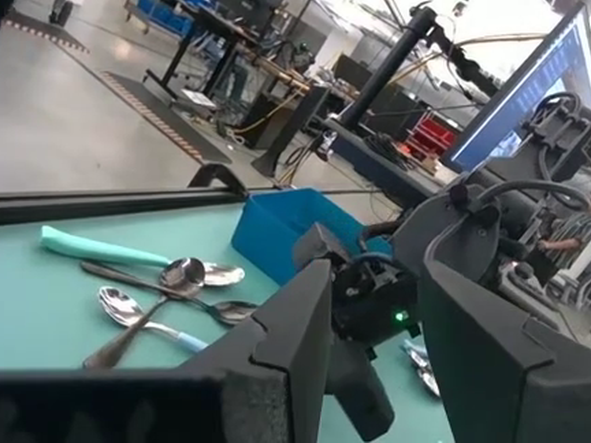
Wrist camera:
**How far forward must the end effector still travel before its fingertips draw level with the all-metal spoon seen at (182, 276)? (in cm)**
The along-axis distance from the fingertips to the all-metal spoon seen at (182, 276) works out to 26.3 centimetres.

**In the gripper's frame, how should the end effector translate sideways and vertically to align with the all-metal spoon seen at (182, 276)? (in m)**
The in-plane displacement from the gripper axis to the all-metal spoon seen at (182, 276) amounts to 0.153 metres to the left and 0.150 metres down.

